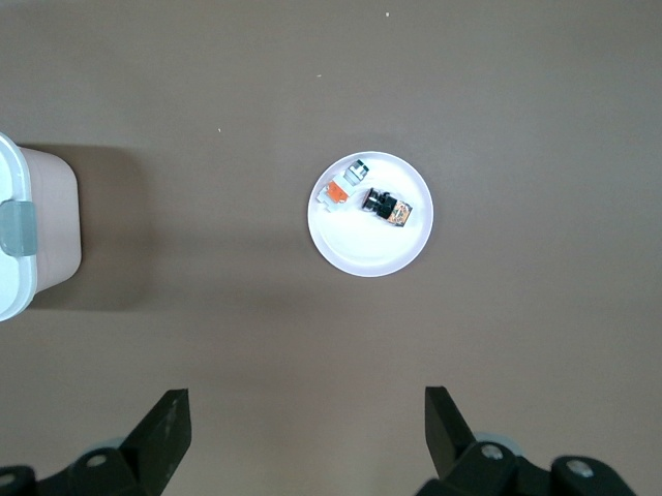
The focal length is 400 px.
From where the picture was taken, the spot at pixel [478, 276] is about 61 centimetres away.
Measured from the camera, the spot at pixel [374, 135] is 59 centimetres away.
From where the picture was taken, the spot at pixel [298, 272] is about 62 centimetres away.
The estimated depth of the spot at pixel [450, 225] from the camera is 61 centimetres.
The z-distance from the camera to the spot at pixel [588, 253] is 60 centimetres.
